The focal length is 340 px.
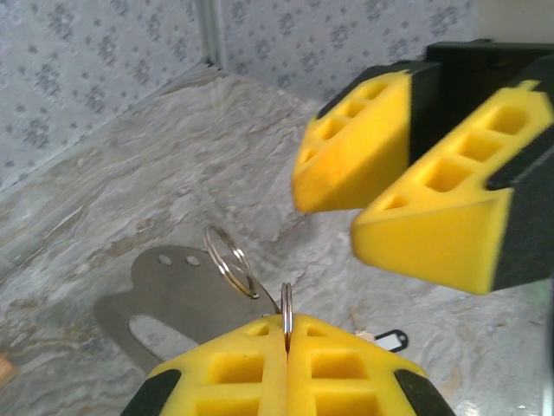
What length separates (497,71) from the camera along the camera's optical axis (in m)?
0.119

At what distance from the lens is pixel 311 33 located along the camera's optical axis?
0.678 metres

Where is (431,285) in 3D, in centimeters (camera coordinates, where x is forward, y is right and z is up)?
(41.3, 18.4, -9.4)

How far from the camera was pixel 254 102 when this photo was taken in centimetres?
66.8

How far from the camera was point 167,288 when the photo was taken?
40.4 centimetres

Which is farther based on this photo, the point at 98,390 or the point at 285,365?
the point at 98,390

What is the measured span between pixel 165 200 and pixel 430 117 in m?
0.422

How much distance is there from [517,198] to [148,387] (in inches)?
3.46

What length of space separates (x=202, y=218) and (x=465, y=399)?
369 mm

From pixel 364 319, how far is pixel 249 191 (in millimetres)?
242

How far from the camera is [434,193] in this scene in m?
0.087

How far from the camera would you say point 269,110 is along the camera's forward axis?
2.136 feet

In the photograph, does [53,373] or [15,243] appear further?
[15,243]

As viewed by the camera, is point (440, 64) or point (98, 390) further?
point (98, 390)

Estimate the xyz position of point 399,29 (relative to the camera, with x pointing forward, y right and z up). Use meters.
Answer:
(0.593, 0.208, 0.316)

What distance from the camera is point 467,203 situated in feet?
0.263

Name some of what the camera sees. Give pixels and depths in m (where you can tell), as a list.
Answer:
- flat grey metal plate (169, 299): 0.394 m
- thin silver keyring (286, 315)

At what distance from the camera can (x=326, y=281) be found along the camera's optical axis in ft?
1.361
